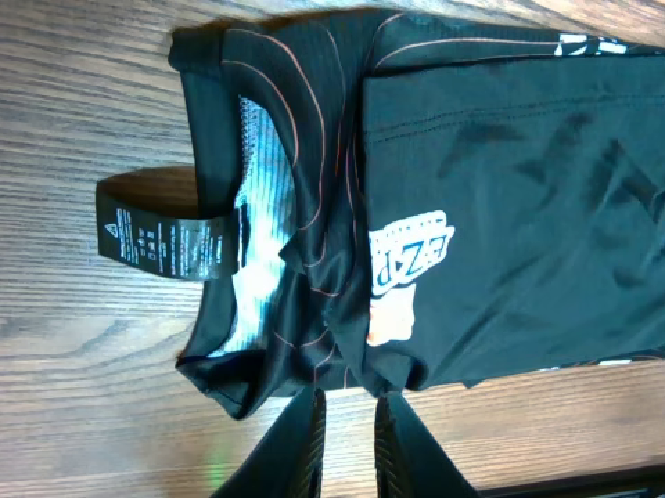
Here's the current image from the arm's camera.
Who's closer to the camera, the surface at [480, 372] or the surface at [302, 462]? Answer in JSON.
Answer:
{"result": "surface at [302, 462]"}
Between the surface at [351, 435] and the surface at [306, 263], what's closest to the camera? Answer in JSON.
Answer:
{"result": "surface at [306, 263]"}
Estimate how far from the lens the surface at [377, 29] is. I need it in mm. No need to be exact. Answer in JSON.
Answer:
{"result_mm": 139}
